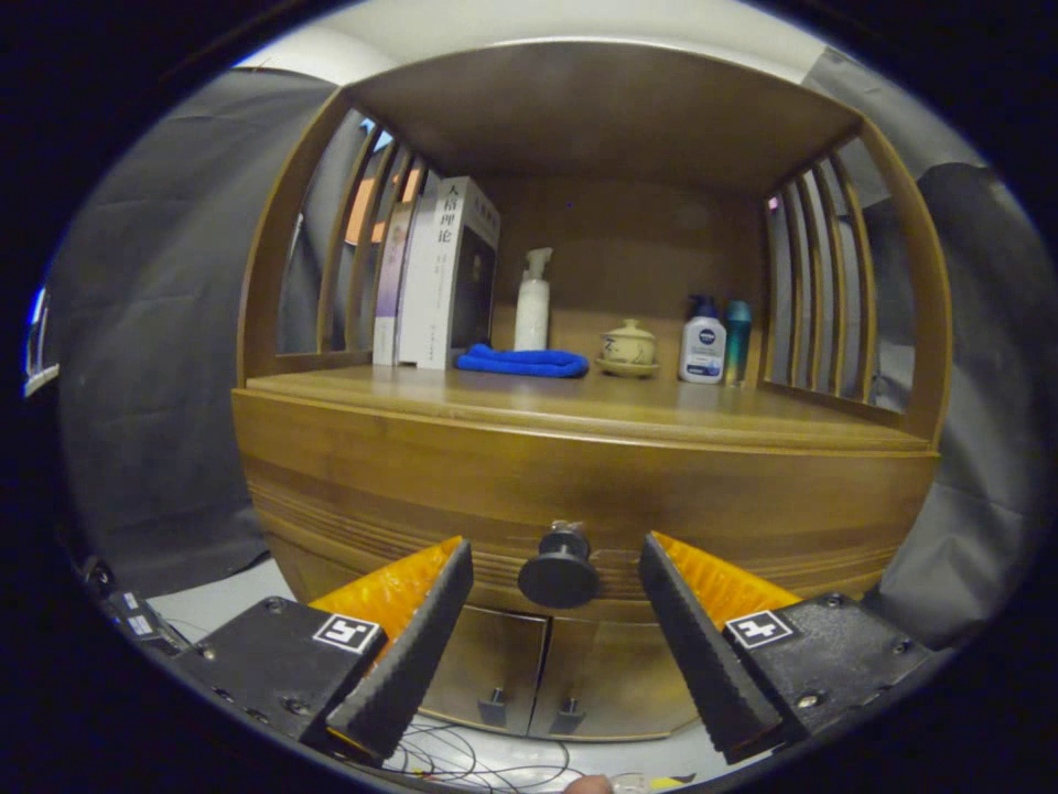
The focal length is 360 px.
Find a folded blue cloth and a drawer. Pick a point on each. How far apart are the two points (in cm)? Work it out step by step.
Folded blue cloth: pixel (522, 361), depth ≈ 38.2 cm
Drawer: pixel (590, 496), depth ≈ 17.4 cm
Difference across the image ≈ 11.9 cm
Depth difference = 38.2 − 17.4 = 20.8 cm
Straight-line distance = √(difference across the image² + depth difference²) = √(11.9² + 20.8²) = 24.0 cm
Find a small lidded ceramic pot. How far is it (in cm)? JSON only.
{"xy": [628, 346], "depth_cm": 43.3}
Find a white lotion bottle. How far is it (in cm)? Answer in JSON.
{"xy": [702, 345], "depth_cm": 46.5}
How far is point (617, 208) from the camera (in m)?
0.473
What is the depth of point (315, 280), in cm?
83.2
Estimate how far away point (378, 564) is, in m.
0.199
